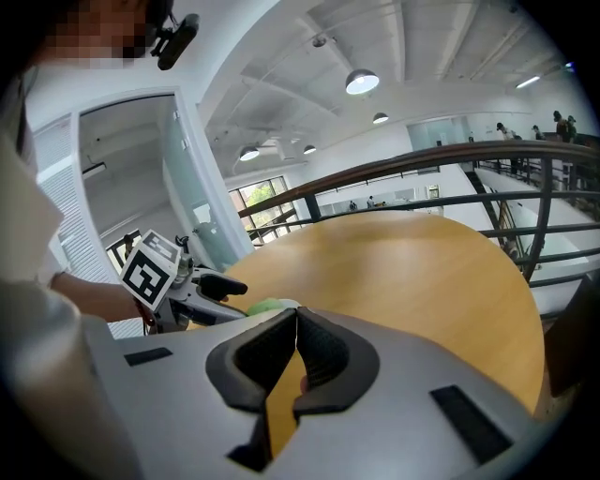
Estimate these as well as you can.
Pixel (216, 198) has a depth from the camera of 1.0 m.
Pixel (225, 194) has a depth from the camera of 1.1 m.
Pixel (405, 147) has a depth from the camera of 3.7 m.
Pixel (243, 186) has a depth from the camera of 4.3 m.
